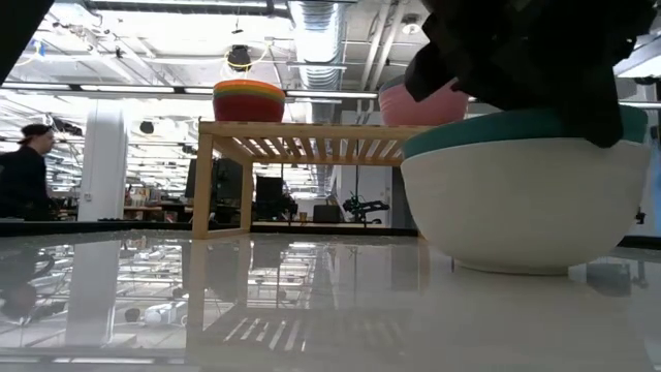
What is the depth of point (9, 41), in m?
0.33
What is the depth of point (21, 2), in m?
0.31
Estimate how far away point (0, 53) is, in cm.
33.1
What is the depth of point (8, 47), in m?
0.33
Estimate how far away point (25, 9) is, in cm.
31.6
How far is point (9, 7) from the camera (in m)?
0.31
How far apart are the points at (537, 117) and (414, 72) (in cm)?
8.2
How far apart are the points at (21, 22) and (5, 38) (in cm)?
2.3
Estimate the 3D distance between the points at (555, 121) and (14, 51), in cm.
47.2
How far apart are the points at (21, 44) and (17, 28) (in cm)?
1.8
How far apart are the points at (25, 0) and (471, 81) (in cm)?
39.7
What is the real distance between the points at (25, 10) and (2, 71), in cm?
7.3
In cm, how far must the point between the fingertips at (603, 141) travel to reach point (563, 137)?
1.7
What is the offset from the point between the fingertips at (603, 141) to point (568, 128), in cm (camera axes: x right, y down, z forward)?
-1.5, -0.7, 0.4
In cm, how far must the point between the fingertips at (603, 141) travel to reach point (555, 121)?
2.4
